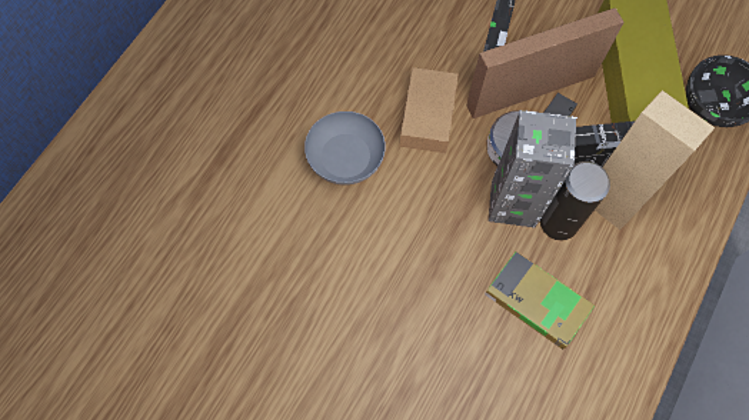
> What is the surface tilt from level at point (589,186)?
0 degrees.
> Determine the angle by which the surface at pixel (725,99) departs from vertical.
89 degrees.
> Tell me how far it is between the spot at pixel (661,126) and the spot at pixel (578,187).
0.11m.
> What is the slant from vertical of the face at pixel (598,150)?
1 degree.
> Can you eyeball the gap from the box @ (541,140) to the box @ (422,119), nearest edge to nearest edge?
0.08m.
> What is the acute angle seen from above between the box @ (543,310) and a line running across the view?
37 degrees.
